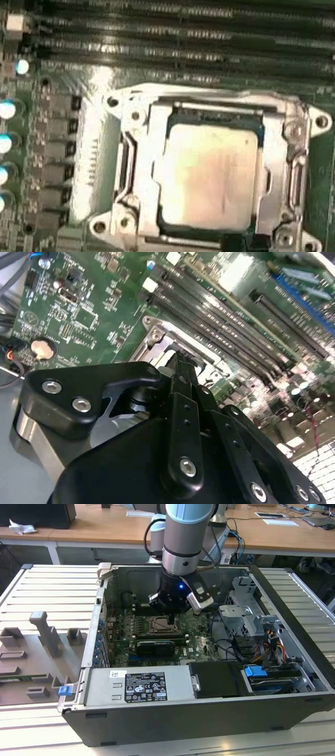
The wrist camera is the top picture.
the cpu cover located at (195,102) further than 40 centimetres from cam No.
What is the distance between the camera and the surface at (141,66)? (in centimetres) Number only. 20
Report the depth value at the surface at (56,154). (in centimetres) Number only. 20
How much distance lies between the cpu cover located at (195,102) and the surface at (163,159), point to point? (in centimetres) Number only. 3
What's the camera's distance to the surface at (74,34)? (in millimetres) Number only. 207
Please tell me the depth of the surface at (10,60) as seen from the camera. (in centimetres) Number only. 21
